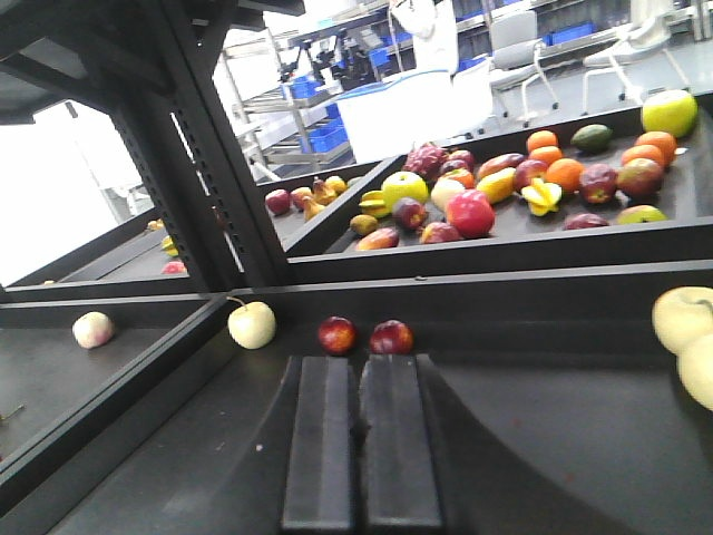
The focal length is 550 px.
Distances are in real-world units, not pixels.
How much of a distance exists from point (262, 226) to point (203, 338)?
0.765 feet

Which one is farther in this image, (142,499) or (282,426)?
(142,499)

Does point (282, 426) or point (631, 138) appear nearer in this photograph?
point (282, 426)

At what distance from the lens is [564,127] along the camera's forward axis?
4.666ft

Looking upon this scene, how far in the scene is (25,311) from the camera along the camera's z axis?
150.0 cm

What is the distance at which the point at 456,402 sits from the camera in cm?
9.9

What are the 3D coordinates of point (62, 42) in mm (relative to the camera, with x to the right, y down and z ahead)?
(-412, -290, 788)

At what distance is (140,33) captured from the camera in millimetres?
894

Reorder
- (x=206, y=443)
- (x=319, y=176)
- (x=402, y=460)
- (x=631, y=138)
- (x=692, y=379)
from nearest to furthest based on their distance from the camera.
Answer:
1. (x=402, y=460)
2. (x=692, y=379)
3. (x=206, y=443)
4. (x=631, y=138)
5. (x=319, y=176)

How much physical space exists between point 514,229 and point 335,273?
36.2cm

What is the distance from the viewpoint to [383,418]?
94 mm

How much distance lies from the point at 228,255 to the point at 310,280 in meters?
0.183

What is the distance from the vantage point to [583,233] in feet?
2.689

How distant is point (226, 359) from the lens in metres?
0.963

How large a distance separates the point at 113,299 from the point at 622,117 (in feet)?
4.237

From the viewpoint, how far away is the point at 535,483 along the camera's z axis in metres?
0.076

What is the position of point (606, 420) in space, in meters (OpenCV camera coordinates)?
(0.261, 0.179, 0.577)

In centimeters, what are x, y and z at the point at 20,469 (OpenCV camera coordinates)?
(-43.2, 28.7, 71.9)

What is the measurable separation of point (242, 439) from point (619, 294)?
20.82 inches

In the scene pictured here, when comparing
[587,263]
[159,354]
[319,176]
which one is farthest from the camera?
[319,176]

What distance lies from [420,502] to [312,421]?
2.5cm

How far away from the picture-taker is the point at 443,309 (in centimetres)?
84.8

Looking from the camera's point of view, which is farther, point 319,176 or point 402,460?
point 319,176
